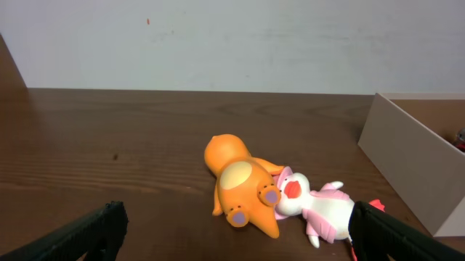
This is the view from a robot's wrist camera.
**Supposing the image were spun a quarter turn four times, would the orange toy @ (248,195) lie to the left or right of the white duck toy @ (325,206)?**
left

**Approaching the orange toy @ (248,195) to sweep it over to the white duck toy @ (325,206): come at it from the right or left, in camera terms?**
left

